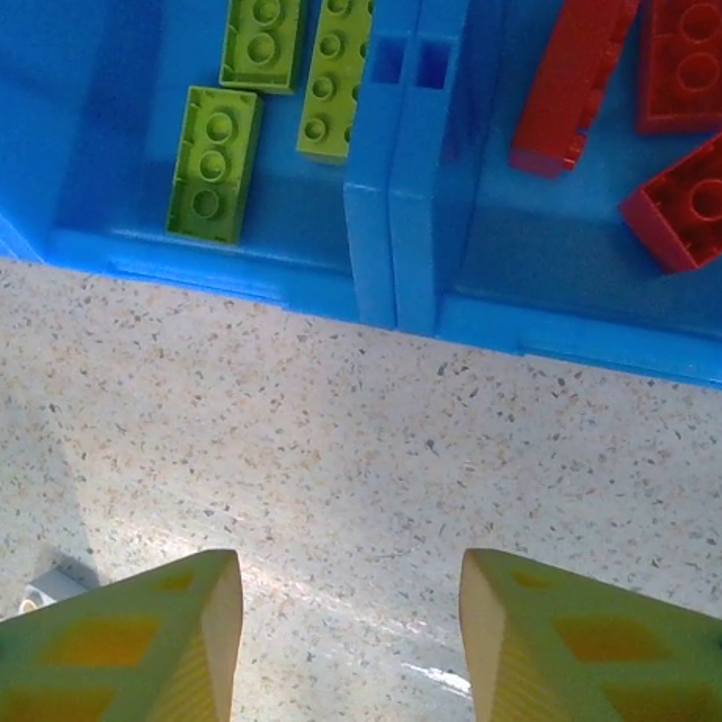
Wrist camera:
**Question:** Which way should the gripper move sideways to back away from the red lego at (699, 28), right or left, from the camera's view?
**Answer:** left

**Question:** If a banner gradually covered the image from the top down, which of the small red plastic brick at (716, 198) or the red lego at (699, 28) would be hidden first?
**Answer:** the red lego

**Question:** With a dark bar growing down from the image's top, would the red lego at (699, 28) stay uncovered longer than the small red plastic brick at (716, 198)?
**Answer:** no

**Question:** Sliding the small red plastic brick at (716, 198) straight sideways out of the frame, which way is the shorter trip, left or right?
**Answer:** right

